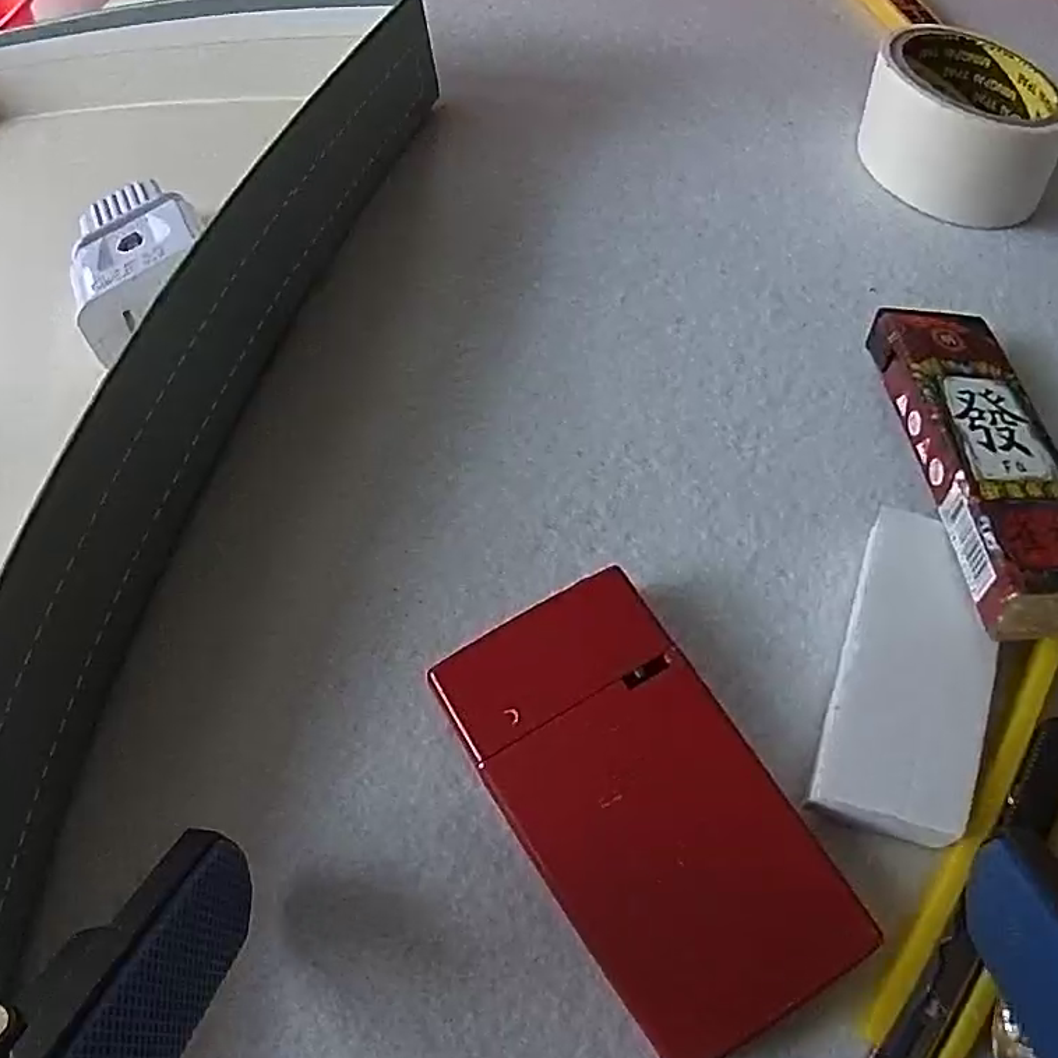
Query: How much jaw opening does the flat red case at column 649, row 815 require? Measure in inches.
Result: I'd say 1.3 in.
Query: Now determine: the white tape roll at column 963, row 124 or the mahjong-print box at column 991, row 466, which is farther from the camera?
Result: Farther: the white tape roll
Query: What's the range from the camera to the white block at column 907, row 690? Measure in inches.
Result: About 4.6 in.
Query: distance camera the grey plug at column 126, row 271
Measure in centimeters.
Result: Maybe 13.8 cm.
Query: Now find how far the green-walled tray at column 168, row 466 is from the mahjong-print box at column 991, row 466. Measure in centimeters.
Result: My estimate is 13.5 cm.
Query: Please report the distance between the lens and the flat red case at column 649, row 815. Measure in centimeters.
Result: 11.1 cm, roughly.
